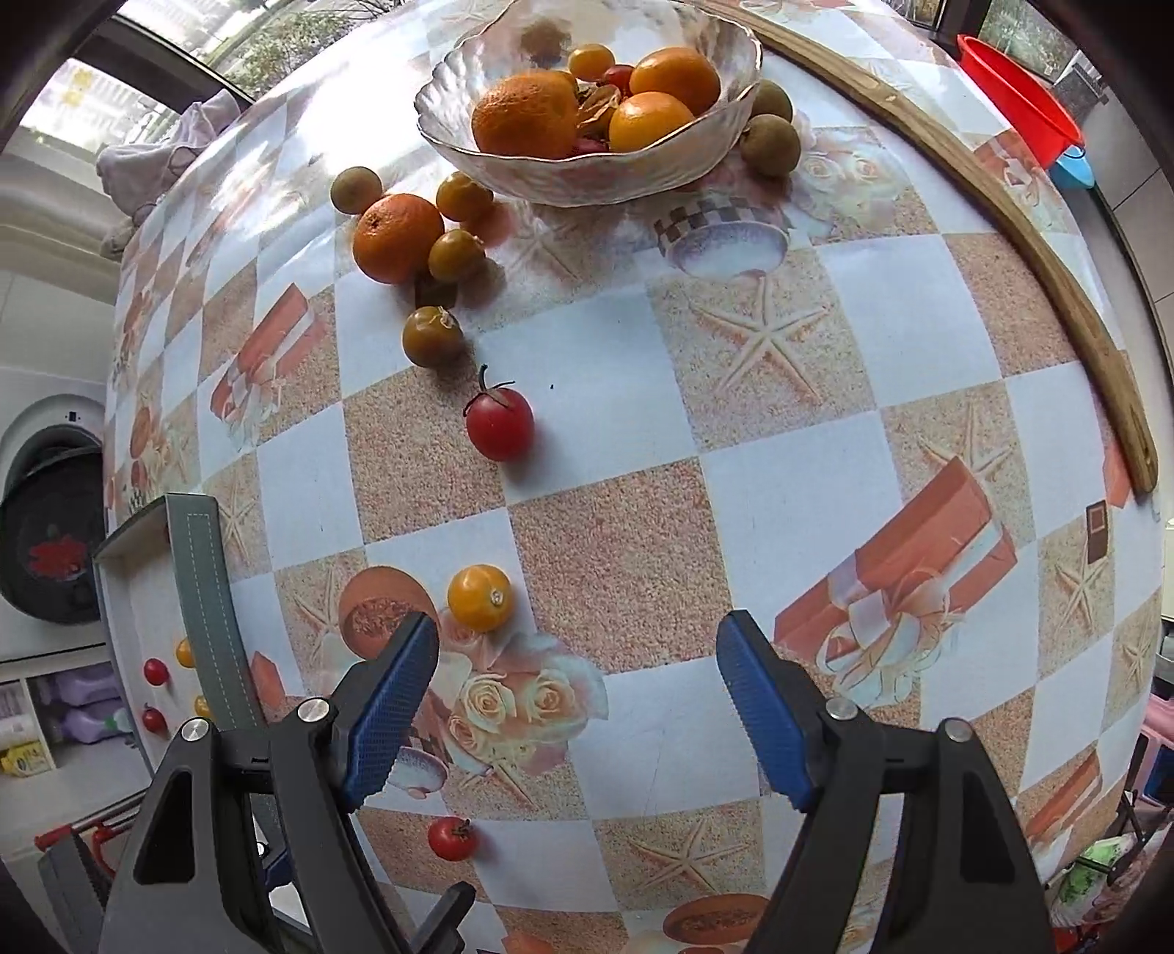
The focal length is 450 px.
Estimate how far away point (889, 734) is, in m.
0.062
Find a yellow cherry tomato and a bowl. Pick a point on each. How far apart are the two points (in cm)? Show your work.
Yellow cherry tomato: at (478, 591), depth: about 13.7 cm
Bowl: at (564, 183), depth: about 11.4 cm
Difference in the image plane: about 12.9 cm
Depth difference = 13.7 - 11.4 = 2.3 cm
Straight-line distance = sqrt(difference in the image plane^2 + depth difference^2) = sqrt(12.9^2 + 2.3^2) = 13.1 cm
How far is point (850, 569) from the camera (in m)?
0.126
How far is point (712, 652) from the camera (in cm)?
13.6
